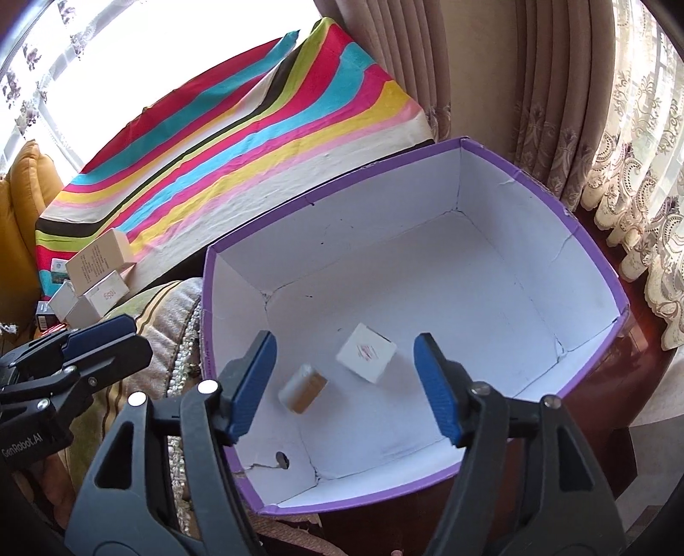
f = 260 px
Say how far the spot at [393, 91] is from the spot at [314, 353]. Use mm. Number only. 349
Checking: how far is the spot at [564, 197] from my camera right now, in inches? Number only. 25.6
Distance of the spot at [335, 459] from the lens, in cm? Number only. 20.5
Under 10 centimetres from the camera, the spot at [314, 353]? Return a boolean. false
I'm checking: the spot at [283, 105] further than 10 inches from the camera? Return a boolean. true
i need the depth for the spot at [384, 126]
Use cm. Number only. 29.7
